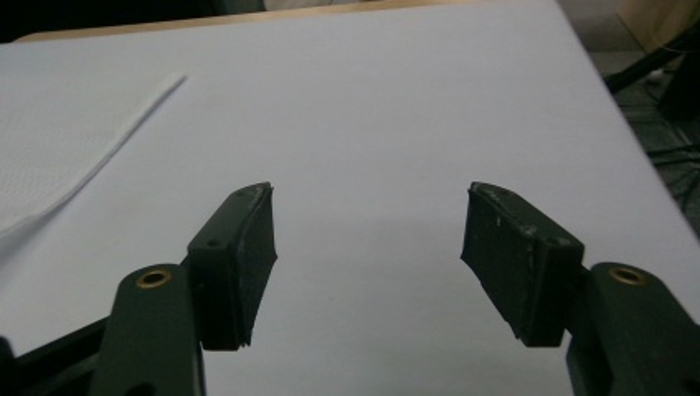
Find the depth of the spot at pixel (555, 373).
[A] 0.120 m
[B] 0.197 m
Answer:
A
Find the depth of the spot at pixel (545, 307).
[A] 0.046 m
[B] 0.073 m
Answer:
B
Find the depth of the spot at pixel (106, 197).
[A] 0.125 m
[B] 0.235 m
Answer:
B
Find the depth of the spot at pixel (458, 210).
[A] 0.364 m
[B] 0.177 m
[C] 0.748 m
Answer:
B
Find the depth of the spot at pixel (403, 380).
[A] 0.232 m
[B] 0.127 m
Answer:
B
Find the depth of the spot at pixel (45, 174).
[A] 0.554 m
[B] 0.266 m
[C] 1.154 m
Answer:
B
